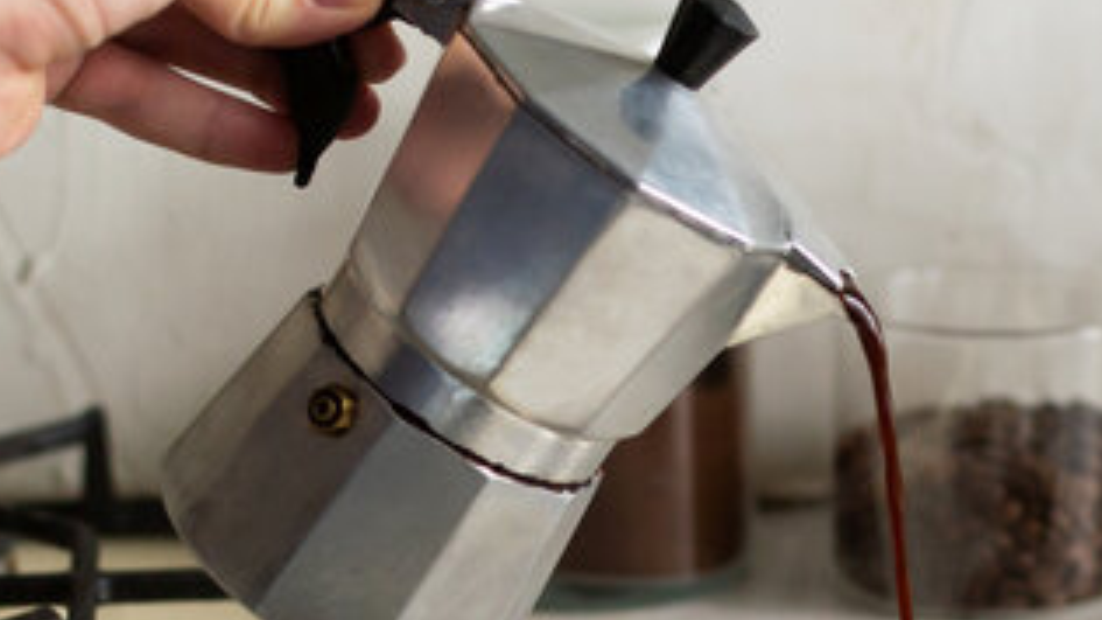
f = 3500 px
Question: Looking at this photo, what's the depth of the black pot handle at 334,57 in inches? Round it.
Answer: 32 in

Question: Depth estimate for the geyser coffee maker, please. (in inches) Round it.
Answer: 28 in

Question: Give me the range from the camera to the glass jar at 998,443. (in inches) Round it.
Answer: 42 in

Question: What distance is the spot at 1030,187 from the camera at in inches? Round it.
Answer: 46 in

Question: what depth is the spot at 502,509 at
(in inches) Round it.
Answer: 29 in

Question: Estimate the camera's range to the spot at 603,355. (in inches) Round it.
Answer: 29 in

